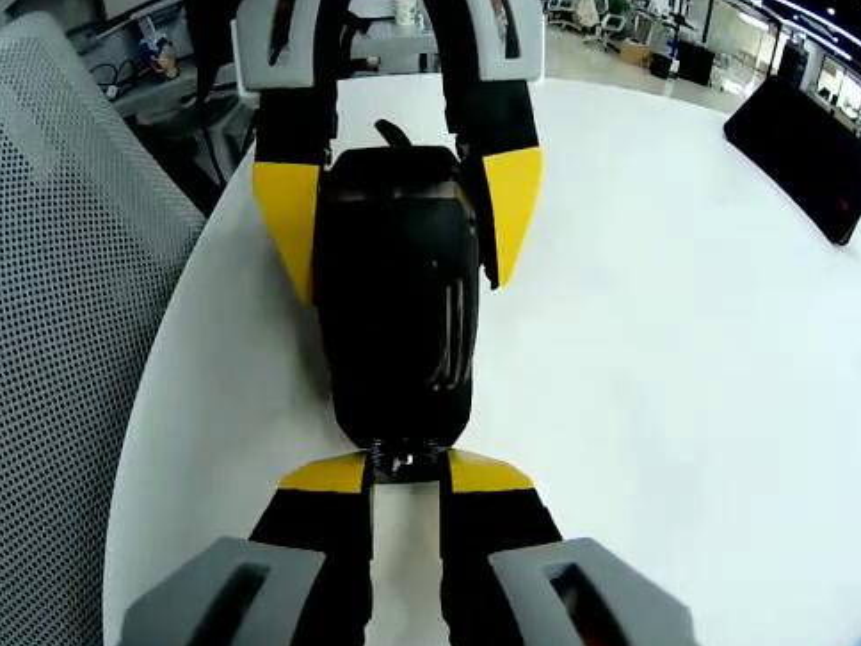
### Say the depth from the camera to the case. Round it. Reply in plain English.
The case appears at a camera distance of 0.09 m.

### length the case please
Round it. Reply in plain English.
End to end, the case spans about 0.09 m.

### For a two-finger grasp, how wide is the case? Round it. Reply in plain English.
The breadth of the case is about 0.04 m.

